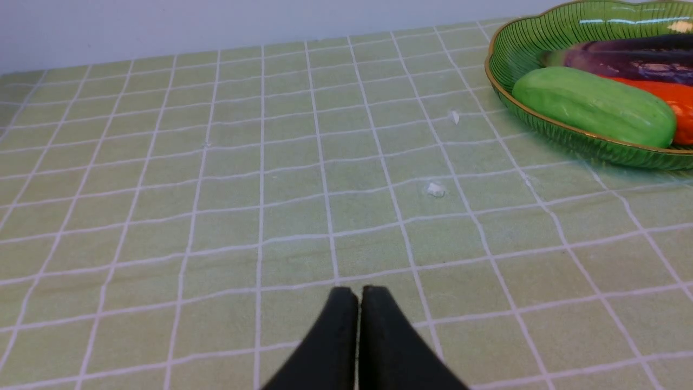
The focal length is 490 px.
- Report the depth value at the surface at (183,176).
- The depth is 39 centimetres.
- Say whether the surface at (631,217) sits closer to the lens than the surface at (193,19) does.
- yep
- Please tell me the depth of the surface at (143,348) as seen from the camera.
- It's 27 centimetres away.
- Ranking the surface at (641,225) and the surface at (237,23) by distance from the camera, which comes out farther?
- It's the surface at (237,23).
- For the log: distance between the surface at (237,23) and the surface at (143,348)?
- The distance is about 39 centimetres.
- How far is the surface at (183,176) away from the surface at (641,225)?
- 33 centimetres
- Tell me how far into the scene the surface at (458,231) sits, measured from the camera.
- 32 centimetres.
